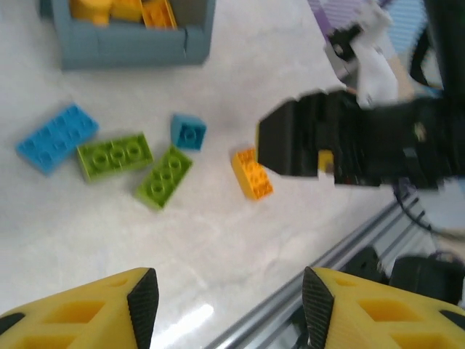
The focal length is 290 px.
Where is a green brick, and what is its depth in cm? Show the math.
Position in the image: (158, 185)
Edge pixels: (146, 203), (182, 154)
Size in the image = sqrt((182 - 146)^2 + (203 - 154)^2) = 61 px
Real size ≈ 6.5 cm
Depth = focal length * real size / size in the image = 290 * 6.5 / 61 = 30.9 cm
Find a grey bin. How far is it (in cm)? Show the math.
Position in the image: (120, 43)
Edge pixels: (57, 34), (211, 34)
Size in the image = 211 - 57 = 154 px
Real size ≈ 15.0 cm
Depth = focal length * real size / size in the image = 290 * 15.0 / 154 = 28.2 cm
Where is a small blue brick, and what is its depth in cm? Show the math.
Position in the image: (55, 141)
Edge pixels: (30, 162), (86, 112)
Size in the image = sqrt((86 - 30)^2 + (162 - 112)^2) = 75 px
Real size ≈ 6.4 cm
Depth = focal length * real size / size in the image = 290 * 6.4 / 75 = 24.7 cm
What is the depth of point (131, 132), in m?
0.30
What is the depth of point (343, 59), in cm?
22.1
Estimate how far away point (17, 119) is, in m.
0.25
